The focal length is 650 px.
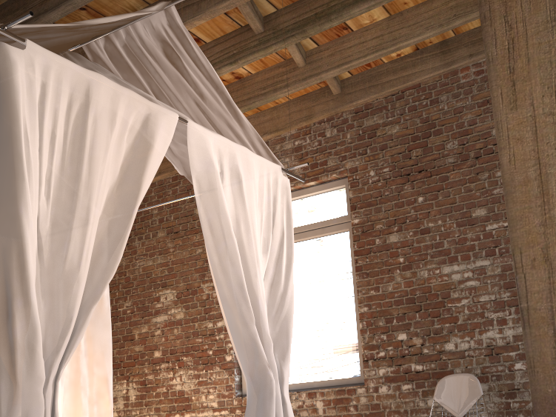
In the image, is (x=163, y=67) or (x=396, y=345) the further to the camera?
(x=396, y=345)

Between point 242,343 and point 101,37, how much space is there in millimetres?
1714

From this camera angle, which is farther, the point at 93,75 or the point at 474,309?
the point at 474,309

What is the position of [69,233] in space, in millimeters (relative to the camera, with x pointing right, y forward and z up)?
(-745, 2442, -95)

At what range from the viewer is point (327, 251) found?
570cm

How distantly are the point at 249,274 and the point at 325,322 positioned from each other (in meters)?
2.40

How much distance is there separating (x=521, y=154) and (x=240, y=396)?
4.27m

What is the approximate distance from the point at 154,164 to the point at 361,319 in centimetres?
287

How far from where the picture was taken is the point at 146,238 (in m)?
6.82

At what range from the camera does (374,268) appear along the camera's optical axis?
17.4 feet

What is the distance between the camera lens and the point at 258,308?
329cm

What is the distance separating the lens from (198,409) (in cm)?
599

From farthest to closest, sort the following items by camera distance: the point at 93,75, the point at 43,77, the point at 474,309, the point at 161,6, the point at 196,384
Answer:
the point at 196,384 > the point at 474,309 > the point at 161,6 > the point at 93,75 > the point at 43,77

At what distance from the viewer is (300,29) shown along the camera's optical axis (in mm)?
4679

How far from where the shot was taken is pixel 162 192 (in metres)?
6.83

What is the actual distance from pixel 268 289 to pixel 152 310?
3.34 metres

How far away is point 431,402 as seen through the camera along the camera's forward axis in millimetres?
4773

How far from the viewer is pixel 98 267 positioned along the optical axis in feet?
8.43

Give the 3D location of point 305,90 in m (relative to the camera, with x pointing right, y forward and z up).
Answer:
(0.25, 5.97, 1.05)

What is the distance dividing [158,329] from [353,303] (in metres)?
2.11

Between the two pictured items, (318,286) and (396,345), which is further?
(318,286)

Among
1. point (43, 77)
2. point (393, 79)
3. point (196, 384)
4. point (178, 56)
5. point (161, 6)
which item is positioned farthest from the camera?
point (196, 384)

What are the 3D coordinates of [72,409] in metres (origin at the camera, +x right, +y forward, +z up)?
(-1.34, 4.36, -1.32)
